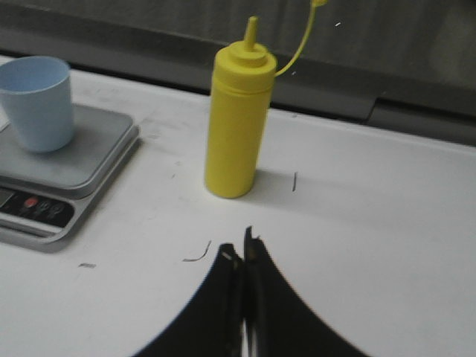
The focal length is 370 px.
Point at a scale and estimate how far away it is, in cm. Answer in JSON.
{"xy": [50, 190], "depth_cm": 38.9}
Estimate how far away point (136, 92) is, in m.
0.601
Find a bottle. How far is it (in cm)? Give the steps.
Position in the image: (245, 66)
Endpoints: (211, 102), (266, 111)
Span in pixels = √((266 − 211)² + (111 − 102)²) = 56 px
Actual span ≈ 5.3 cm
Distance = focal length × actual span ÷ span in pixels = 370 × 5.3 ÷ 56 = 35.0 cm
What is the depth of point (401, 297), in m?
0.366
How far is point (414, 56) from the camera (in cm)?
59.1
